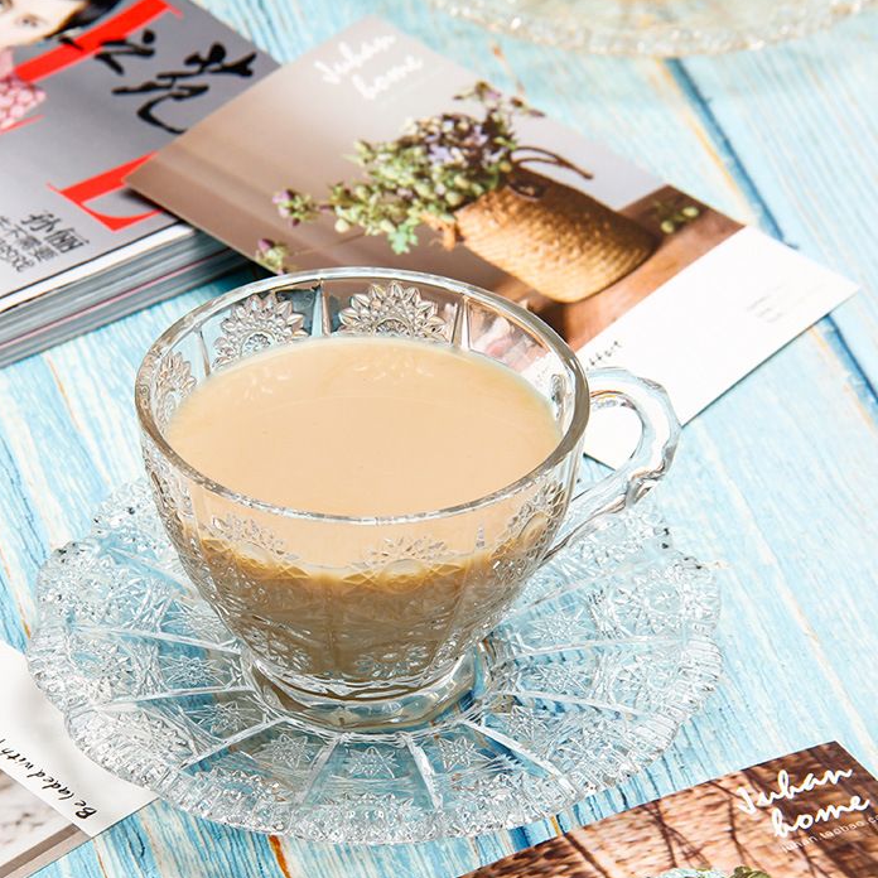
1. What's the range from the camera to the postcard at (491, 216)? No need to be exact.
60 cm.
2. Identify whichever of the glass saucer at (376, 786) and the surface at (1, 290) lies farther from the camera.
The surface at (1, 290).
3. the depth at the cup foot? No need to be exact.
46 cm.
